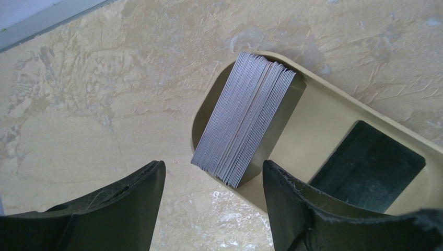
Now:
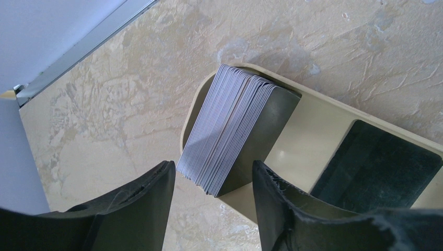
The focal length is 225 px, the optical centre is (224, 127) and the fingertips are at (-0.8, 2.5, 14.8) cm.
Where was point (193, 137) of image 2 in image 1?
[213, 122]
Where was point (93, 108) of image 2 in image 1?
[74, 79]
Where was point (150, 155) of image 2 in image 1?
[140, 137]
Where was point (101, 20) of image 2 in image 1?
out of view
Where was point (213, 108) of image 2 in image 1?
[233, 95]
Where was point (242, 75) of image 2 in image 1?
[263, 64]
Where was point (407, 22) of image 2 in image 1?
[412, 39]
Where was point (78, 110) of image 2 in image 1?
[53, 79]
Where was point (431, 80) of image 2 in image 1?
[424, 93]
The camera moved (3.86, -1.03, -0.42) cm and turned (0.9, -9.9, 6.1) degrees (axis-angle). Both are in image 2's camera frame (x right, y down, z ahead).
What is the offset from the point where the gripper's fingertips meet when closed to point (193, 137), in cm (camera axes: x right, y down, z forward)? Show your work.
Match in image 1: (213, 122)
Lens distortion: small
With the camera's turn undone = (213, 122) rotated by (-0.9, 9.9, -6.1) degrees = (252, 125)
Parallax in x = 252 − 193 = 59 px
Pixels from centre = 252 − 224 = 28 px
Depth = (focal length × move right − pixels from centre × move ahead) / parallax = (225 × 3.86 − 28 × (-0.42)) / 59 = (868.5 − (-11.76)) / 59 = 880.26 / 59 = 14.9 cm
Right of the camera = (x − centre x) × depth / focal length = (193 − 224) × 14.9 / 225 = -2.1 cm
Down from the camera = (y − centre y) × depth / focal length = (137 − 127) × 14.9 / 225 = 0.7 cm
Offset = (right, down, depth) − fingertips = (-2.1, 0.7, 14.9) − (-0.8, 2.5, 14.8) = (-1.3, -1.8, 0.1) cm
Between the fingers? maybe
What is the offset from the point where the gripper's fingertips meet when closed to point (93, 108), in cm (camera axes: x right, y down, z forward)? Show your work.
Match in image 1: (74, 79)
Lens distortion: small
With the camera's turn undone = (74, 79) rotated by (-0.9, 9.9, -6.1) degrees = (122, 100)
Parallax in x = 122 − 93 = 29 px
Pixels from centre = 122 − 224 = -102 px
Depth = (focal length × move right − pixels from centre × move ahead) / parallax = (225 × 3.86 − (-102) × (-0.42)) / 29 = (868.5 − 42.84) / 29 = 825.66 / 29 = 28.5 cm
Right of the camera ≈ -16.9 cm
Down from the camera ≈ -2.4 cm
Offset = (right, down, depth) − fingertips = (-16.9, -2.4, 28.5) − (-0.8, 2.5, 14.8) = (-16.1, -4.9, 13.7) cm
Between the fingers? no
